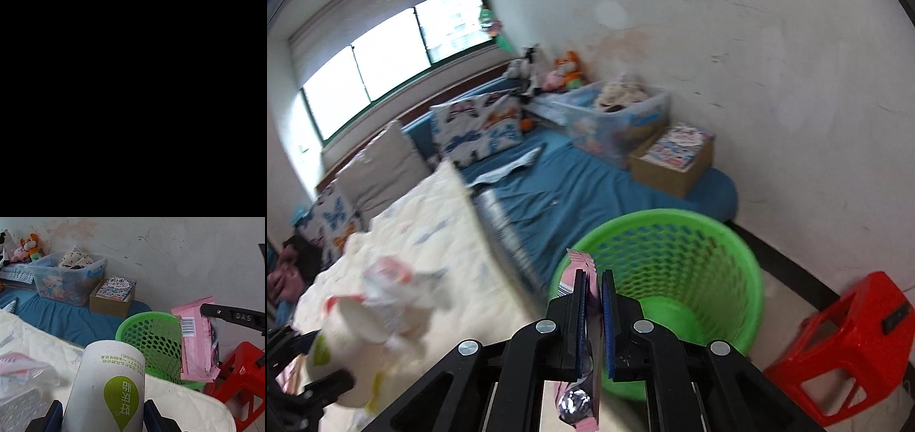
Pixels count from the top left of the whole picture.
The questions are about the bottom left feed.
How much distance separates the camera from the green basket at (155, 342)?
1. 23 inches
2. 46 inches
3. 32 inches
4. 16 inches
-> 1
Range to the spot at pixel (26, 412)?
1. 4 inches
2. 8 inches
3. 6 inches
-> 3
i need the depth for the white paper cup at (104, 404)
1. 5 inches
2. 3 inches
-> 2
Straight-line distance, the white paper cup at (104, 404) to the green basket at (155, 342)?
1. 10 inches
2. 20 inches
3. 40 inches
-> 2
